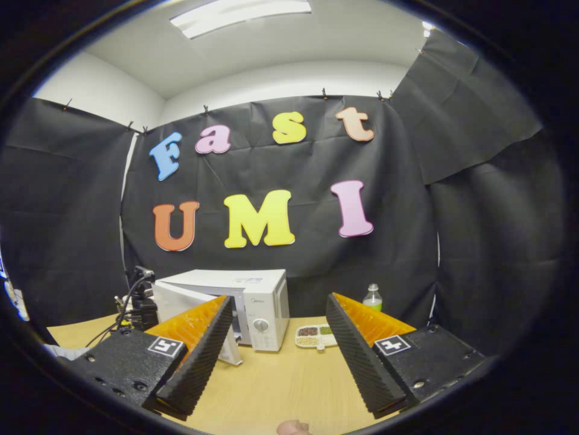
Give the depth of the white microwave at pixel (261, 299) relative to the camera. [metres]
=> 0.460 m.
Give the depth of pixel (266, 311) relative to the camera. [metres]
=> 0.457 m.
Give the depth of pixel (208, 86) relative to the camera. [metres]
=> 1.448 m.
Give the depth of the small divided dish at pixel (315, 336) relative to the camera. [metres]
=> 0.536 m.
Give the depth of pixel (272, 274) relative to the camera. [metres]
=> 0.657 m.
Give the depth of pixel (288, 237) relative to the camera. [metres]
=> 0.888 m.
